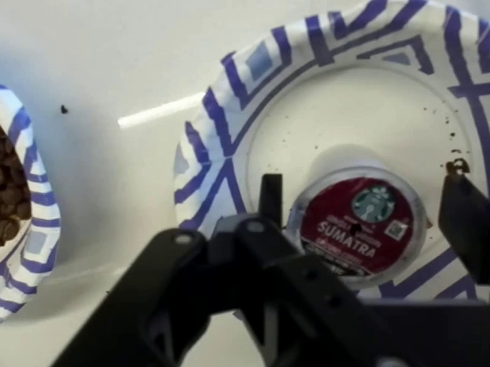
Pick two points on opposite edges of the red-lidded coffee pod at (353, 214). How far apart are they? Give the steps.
Actual size ≈ 4.8 cm
Endpoints: (309, 179), (413, 260)
Size in pixels = sqrt((413 - 309)^2 + (260 - 179)^2) = 132 px
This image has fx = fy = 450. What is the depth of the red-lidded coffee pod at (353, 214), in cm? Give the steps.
Distance from the camera = focal length * actual size / size in pixels = 450 * 4.8 / 132 = 16.4 cm
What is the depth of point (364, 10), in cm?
14.3
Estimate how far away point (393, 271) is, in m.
0.17
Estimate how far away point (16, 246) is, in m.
0.21
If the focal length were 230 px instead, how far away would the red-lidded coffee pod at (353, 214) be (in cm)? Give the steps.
Distance from the camera = focal length * actual size / size in pixels = 230 * 4.8 / 132 = 8.4 cm
